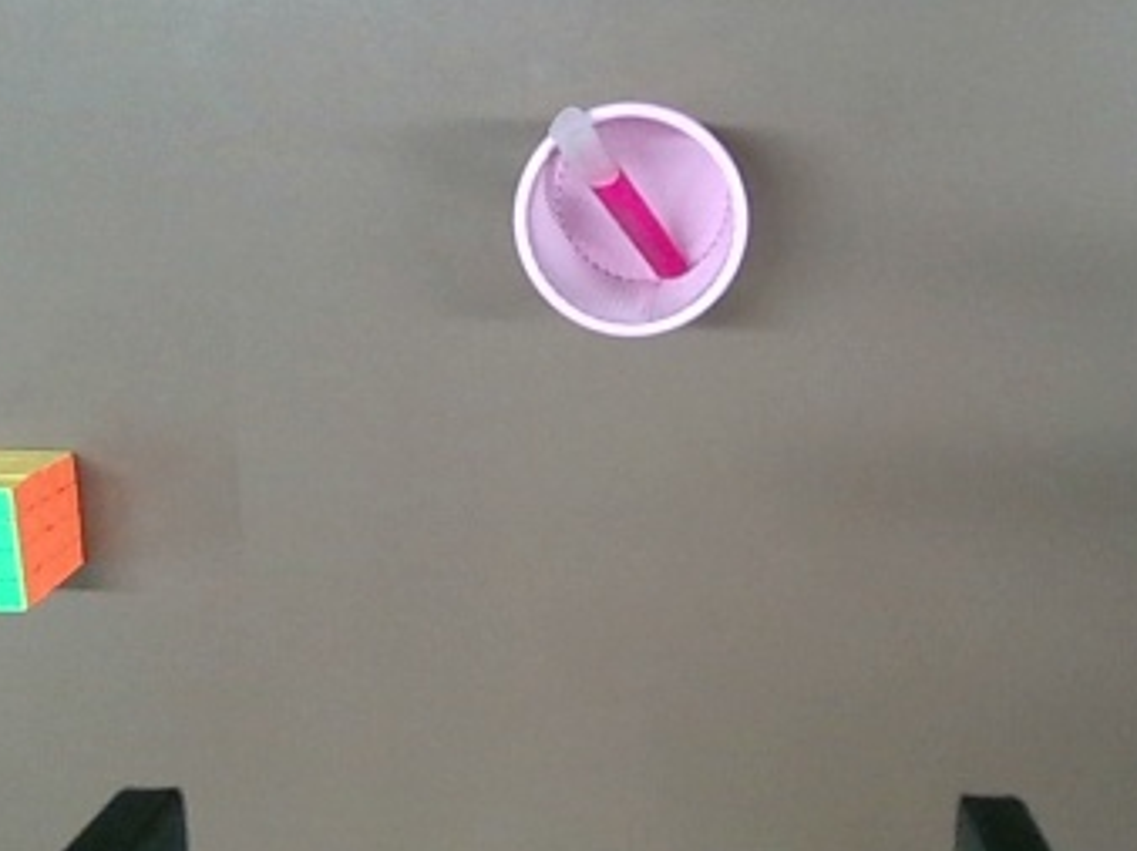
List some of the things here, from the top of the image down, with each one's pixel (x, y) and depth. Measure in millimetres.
1. pink marker: [576, 139]; 493 mm
2. pink cup: [566, 240]; 595 mm

